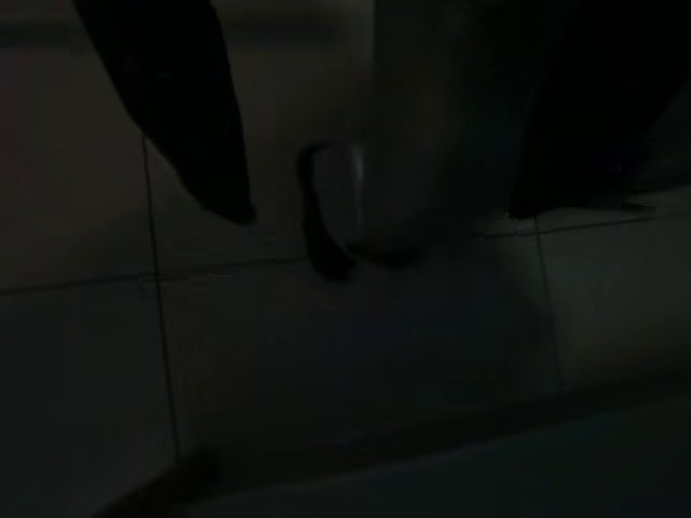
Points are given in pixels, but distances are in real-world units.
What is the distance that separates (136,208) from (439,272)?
43.4 centimetres

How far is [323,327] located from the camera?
60.3 centimetres

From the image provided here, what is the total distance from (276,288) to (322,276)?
65 mm

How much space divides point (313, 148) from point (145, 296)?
309 millimetres

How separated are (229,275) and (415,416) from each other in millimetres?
330

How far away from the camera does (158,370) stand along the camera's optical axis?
0.57 metres

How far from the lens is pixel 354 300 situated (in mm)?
610

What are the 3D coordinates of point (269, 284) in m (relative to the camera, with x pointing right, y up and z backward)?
(-0.106, -0.024, -0.595)

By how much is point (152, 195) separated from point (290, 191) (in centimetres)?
18.7

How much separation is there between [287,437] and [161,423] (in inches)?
6.67

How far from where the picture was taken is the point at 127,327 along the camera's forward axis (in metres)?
0.57

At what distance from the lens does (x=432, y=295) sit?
63.0 cm

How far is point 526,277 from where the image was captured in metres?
0.66

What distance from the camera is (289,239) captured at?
601 millimetres

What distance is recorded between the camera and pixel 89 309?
0.56 m

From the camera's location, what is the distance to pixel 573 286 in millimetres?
682

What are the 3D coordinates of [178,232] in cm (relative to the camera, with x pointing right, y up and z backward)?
(-22.8, 4.7, -58.3)

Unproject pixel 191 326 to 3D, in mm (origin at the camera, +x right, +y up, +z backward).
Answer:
(-209, -81, -579)
